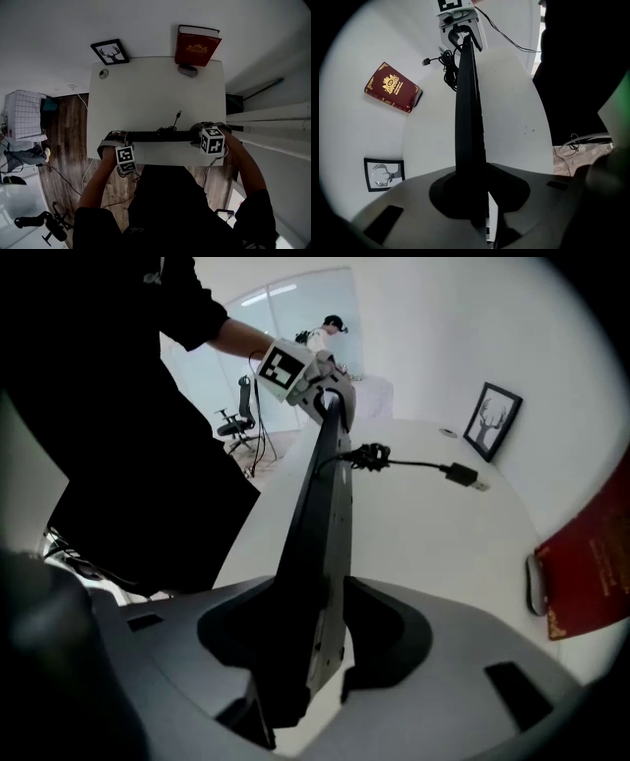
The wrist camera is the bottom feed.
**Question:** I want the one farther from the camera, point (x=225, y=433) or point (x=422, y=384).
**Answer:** Point (x=225, y=433)

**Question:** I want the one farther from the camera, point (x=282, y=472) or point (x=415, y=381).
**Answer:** Point (x=415, y=381)

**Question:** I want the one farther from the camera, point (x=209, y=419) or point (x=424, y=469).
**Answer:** Point (x=209, y=419)

